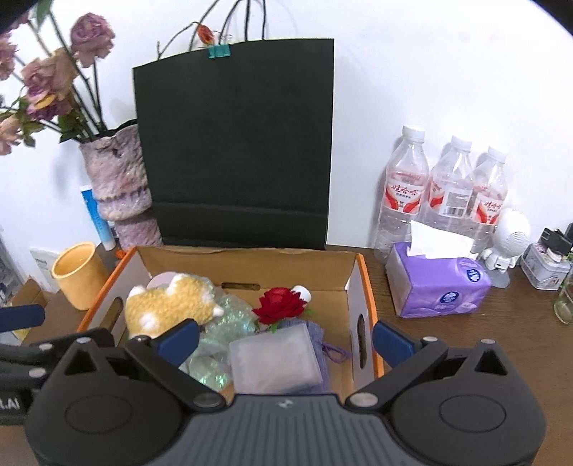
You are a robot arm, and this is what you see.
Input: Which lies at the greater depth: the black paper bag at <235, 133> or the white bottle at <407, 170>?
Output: The more distant is the white bottle.
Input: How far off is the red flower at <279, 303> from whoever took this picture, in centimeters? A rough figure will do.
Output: Depth: 29 cm.
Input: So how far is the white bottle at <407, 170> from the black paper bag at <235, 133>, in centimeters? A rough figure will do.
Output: About 23 cm, straight-line.
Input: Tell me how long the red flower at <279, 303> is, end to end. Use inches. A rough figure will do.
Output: 2 in end to end.
